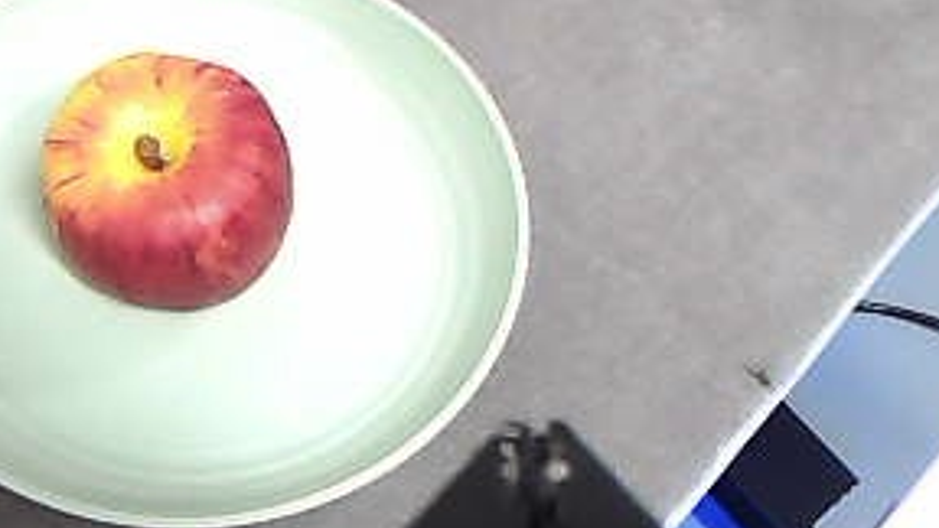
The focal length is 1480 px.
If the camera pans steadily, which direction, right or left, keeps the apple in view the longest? Left.
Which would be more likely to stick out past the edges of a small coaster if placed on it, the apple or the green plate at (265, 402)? The green plate.
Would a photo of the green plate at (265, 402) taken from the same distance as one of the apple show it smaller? No.
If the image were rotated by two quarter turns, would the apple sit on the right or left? Right.
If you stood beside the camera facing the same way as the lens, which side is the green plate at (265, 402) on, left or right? Left.
